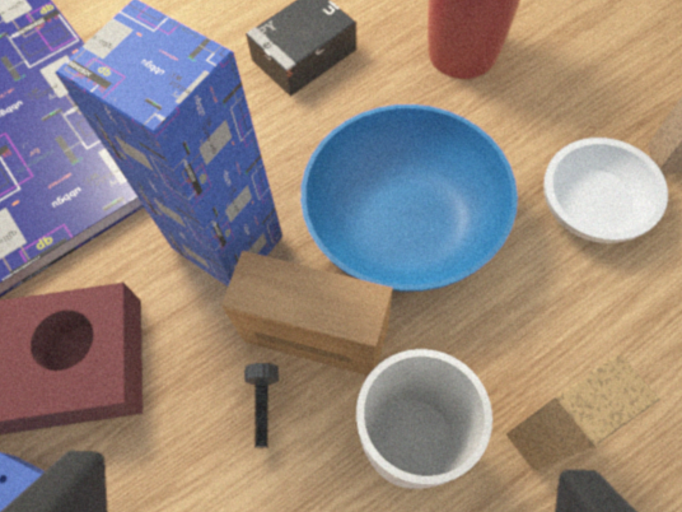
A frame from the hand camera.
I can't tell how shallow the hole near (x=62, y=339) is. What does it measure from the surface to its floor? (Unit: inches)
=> 1.0 inches
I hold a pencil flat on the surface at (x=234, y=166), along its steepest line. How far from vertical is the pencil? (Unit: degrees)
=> 0°
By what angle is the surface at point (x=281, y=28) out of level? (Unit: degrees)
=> 0°
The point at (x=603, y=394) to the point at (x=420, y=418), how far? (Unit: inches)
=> 4.3 inches
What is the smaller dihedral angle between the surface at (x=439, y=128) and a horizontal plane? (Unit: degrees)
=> 66°
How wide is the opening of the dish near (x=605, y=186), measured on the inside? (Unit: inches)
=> 2.4 inches
